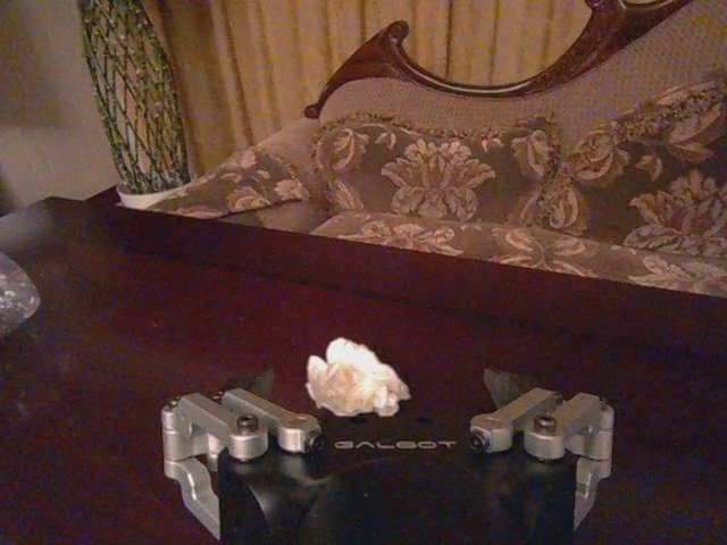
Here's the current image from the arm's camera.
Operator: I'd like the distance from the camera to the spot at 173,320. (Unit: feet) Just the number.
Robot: 1.1
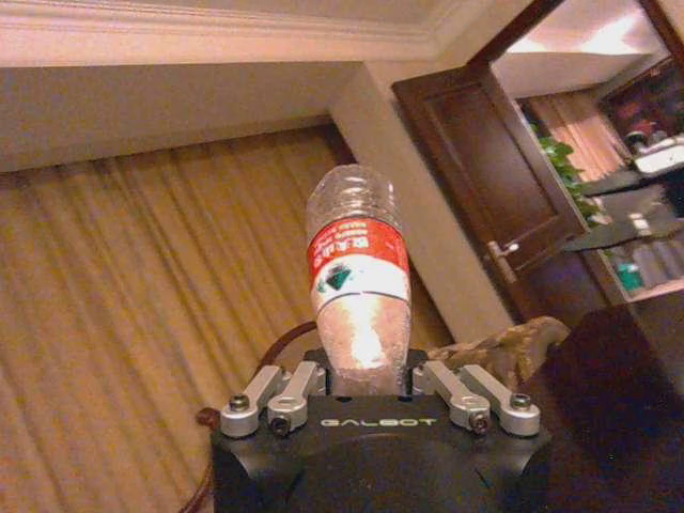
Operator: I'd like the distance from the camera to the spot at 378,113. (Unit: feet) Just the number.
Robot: 8.0
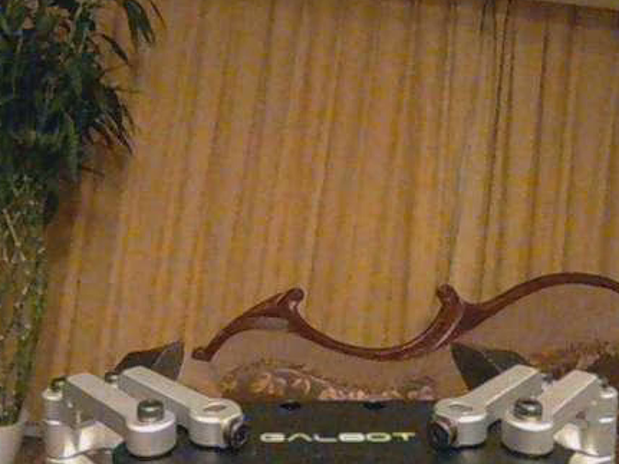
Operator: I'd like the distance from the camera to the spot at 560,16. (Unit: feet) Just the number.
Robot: 8.9
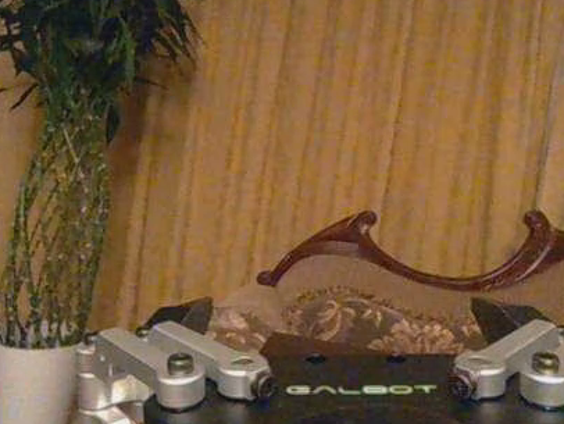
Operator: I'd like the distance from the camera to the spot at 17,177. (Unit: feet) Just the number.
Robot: 8.3
